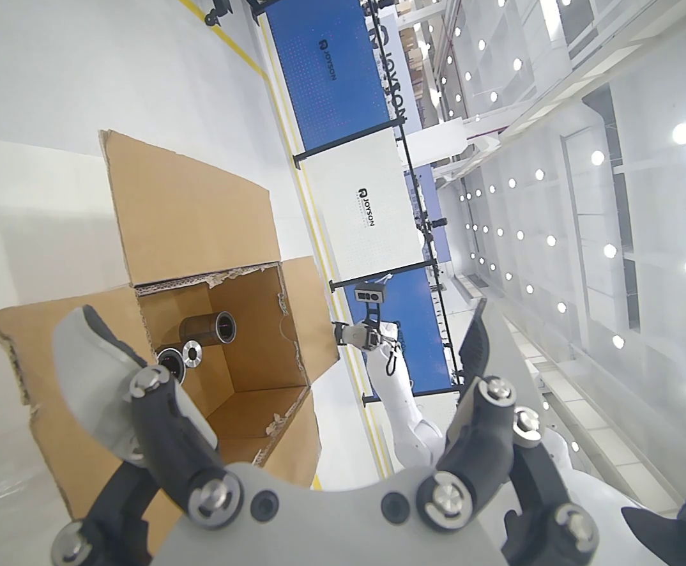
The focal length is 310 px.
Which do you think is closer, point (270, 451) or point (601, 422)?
point (270, 451)

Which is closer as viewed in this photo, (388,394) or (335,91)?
(388,394)

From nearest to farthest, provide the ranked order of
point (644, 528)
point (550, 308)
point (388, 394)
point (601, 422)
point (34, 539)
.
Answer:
1. point (34, 539)
2. point (644, 528)
3. point (388, 394)
4. point (601, 422)
5. point (550, 308)

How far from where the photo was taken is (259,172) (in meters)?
2.335

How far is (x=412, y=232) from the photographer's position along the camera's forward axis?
3.044m

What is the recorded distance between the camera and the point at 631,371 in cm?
451.4

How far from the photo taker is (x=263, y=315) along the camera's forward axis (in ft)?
1.736

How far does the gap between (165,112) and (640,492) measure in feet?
21.070

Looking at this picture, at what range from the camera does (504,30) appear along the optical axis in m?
5.174

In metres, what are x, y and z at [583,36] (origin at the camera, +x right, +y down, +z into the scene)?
(3.105, -3.185, 3.777)

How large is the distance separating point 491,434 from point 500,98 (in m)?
7.431

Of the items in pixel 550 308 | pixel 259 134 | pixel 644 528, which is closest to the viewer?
pixel 644 528

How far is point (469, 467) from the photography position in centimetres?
6.6

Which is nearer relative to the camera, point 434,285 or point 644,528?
point 644,528

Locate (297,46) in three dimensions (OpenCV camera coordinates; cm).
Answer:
(-43.6, -230.5, 293.4)

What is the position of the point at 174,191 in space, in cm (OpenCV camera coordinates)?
(-15.7, -8.5, 27.9)

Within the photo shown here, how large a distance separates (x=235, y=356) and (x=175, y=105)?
5.240ft

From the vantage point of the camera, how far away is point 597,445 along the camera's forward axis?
4358 mm

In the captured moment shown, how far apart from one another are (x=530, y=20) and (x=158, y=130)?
5786mm

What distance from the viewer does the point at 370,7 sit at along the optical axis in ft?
9.064

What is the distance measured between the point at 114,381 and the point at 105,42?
176.4 centimetres

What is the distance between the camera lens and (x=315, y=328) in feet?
1.967

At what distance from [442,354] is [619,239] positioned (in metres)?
3.524
